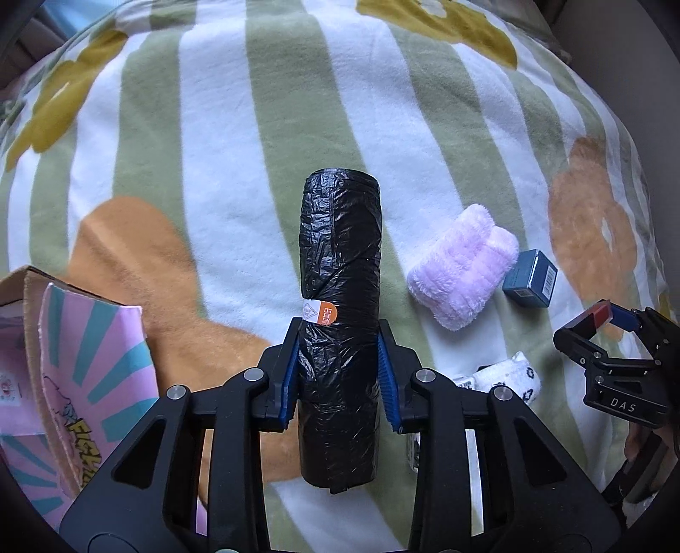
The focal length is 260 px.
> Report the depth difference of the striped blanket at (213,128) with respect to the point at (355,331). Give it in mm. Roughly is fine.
Around 55 mm deeper.
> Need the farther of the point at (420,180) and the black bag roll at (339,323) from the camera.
Farther: the point at (420,180)
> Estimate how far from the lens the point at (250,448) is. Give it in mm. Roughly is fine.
50 mm from the camera.
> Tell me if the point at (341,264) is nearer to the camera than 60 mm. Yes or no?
no
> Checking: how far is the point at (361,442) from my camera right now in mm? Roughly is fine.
I'd say 86 mm.
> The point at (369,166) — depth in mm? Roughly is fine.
Roughly 166 mm.
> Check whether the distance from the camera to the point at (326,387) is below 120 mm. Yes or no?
yes
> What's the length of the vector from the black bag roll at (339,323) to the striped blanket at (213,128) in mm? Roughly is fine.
Around 156 mm, point to point.
